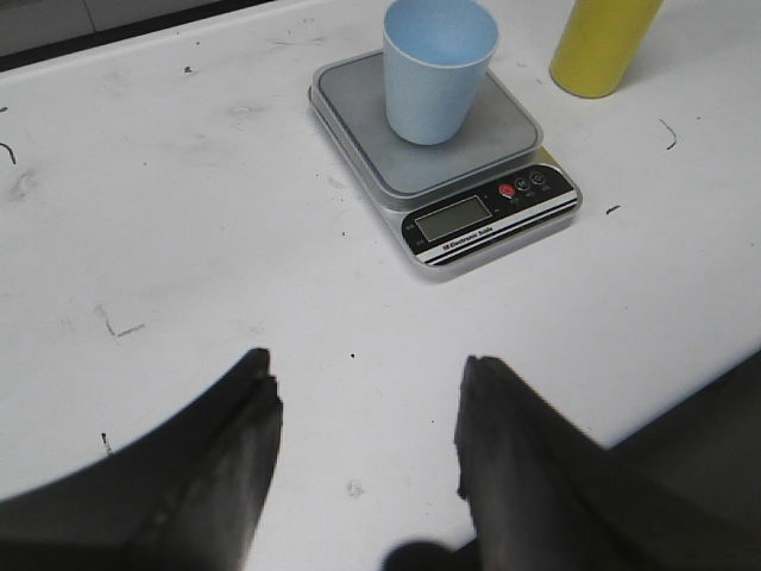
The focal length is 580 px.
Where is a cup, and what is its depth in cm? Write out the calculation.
Location: (440, 42)
Endpoints: (384, 72), (485, 72)
Size in the image = 485 − 384 = 101 px
Real size ≈ 6.6 cm
Distance from the camera = focal length × real size ÷ size in the image = 580 × 6.6 ÷ 101 = 37.9 cm
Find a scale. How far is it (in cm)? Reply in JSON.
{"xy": [473, 196], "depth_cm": 43.0}
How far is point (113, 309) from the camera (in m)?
0.38
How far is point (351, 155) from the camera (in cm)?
43.5
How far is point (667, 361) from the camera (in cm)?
39.4
